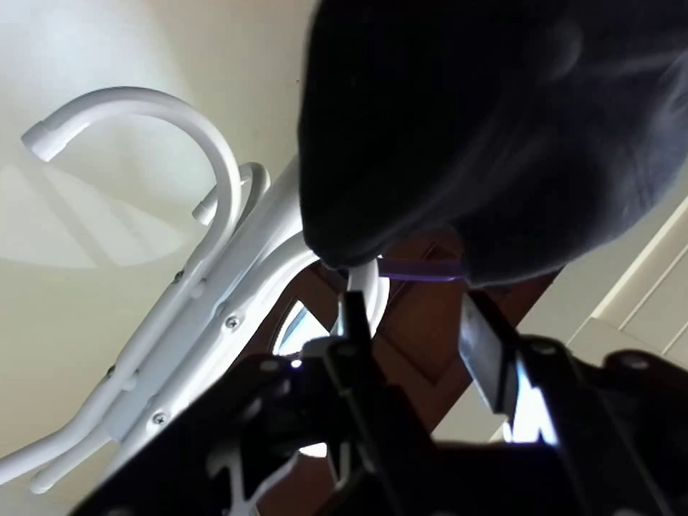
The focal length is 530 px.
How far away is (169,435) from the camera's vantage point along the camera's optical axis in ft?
0.310

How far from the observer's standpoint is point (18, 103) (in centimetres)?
121.6

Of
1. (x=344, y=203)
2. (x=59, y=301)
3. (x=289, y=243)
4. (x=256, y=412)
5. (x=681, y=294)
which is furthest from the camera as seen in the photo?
(x=59, y=301)

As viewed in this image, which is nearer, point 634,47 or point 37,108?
point 634,47

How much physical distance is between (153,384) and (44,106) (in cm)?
117.2

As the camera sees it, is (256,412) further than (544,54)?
No

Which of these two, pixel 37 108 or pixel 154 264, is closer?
pixel 37 108

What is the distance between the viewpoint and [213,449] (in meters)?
0.090

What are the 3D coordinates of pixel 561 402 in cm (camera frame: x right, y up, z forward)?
(4.0, -2.7, 9.9)

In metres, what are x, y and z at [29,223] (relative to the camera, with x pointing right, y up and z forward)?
(-0.832, 0.090, 1.354)

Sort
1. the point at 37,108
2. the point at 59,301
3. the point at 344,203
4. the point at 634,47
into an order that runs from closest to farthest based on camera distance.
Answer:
the point at 634,47 → the point at 344,203 → the point at 37,108 → the point at 59,301

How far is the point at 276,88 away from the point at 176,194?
41.4 cm

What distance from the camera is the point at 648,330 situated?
103.0cm

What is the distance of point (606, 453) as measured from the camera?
0.278ft

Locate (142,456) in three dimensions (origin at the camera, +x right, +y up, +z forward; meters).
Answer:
(-0.035, -0.034, 0.089)

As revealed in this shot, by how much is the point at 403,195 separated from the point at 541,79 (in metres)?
0.051

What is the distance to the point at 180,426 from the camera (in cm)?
9.7

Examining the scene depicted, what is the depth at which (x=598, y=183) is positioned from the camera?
16.7 centimetres

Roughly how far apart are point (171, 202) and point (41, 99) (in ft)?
1.347

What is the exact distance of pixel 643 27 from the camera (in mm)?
145

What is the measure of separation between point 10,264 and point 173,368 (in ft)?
4.310

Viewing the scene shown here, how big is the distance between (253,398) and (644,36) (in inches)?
5.46

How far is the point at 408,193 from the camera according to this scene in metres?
0.169
